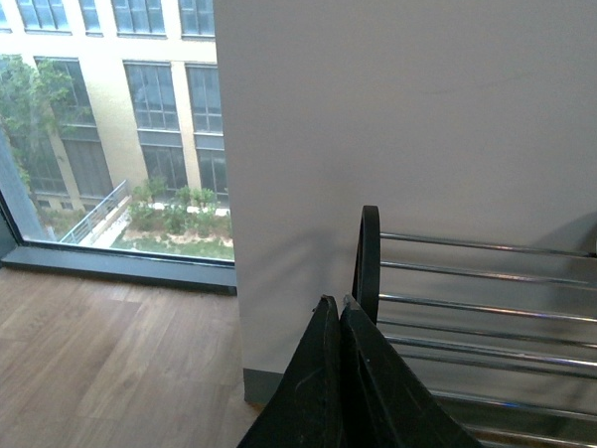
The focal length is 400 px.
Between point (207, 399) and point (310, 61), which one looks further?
point (207, 399)

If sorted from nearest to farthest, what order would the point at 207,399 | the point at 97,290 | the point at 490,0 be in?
1. the point at 490,0
2. the point at 207,399
3. the point at 97,290

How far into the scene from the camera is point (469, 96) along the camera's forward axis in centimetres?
42.9

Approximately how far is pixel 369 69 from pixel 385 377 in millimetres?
413

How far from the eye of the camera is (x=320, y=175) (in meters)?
0.506

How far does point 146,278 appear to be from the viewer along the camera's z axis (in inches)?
44.75

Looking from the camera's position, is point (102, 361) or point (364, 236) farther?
point (102, 361)

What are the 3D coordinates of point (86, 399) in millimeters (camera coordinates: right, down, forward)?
(-450, 374, 837)

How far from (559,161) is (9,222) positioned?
4.514 feet

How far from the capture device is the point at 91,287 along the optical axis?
1.124 m

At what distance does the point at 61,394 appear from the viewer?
0.848 metres

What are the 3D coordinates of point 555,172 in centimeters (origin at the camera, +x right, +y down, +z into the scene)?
(30.1, -6.0, 45.8)

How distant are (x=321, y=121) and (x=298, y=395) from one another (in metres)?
0.430

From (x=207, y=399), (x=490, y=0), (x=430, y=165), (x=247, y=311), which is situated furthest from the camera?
(x=207, y=399)

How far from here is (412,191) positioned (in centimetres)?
49.6

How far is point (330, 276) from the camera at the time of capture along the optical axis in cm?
59.1

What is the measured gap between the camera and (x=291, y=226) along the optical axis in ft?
1.818

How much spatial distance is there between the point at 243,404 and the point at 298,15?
73.9cm

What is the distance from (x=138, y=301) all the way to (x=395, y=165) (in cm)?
86.6

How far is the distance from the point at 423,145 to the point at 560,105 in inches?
5.75

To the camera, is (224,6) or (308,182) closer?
(224,6)

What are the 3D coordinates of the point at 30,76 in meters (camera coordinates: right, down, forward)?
(-0.592, -0.324, 0.868)

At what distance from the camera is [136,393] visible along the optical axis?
850mm
